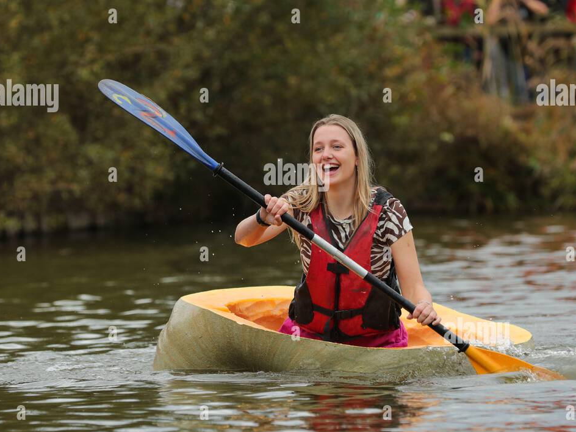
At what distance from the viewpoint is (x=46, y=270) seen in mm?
13096

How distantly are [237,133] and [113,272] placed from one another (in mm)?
7616

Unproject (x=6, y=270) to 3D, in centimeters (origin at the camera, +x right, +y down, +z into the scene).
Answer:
(-259, 50, 1315)

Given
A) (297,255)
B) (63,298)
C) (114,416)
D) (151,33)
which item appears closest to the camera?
(114,416)

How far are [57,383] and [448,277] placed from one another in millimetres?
5561

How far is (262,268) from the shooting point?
13.0 meters

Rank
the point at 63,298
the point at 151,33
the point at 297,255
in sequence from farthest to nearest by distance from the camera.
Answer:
the point at 151,33, the point at 297,255, the point at 63,298

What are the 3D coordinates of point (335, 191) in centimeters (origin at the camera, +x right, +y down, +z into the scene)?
(23, -11, 680)

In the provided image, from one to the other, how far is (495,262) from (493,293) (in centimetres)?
229

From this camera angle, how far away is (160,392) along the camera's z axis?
6550 mm

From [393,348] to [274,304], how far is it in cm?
137

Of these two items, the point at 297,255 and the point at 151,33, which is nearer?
the point at 297,255

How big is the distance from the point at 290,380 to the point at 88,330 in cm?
257

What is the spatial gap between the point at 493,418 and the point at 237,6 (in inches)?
551

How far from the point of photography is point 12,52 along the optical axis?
52.9 ft

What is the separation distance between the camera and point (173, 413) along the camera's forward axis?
598cm

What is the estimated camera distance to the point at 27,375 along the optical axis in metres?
7.18

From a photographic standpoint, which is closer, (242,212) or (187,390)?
(187,390)

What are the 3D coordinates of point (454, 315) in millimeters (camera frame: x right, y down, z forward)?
(935, 559, 7996)

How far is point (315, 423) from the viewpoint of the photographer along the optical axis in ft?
18.6

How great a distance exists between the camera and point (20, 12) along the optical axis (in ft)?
52.7

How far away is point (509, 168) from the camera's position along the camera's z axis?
19.9m

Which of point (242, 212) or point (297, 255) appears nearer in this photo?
point (297, 255)
